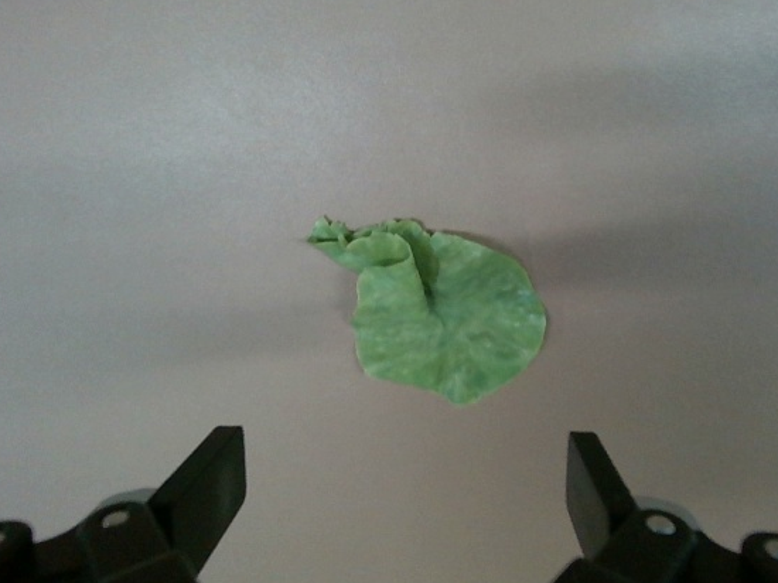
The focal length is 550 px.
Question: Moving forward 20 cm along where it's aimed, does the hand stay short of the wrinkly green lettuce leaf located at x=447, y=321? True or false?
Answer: False.

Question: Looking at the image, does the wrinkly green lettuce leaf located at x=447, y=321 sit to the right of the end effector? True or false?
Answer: True.

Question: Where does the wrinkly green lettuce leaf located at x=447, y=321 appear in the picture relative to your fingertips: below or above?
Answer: Above.

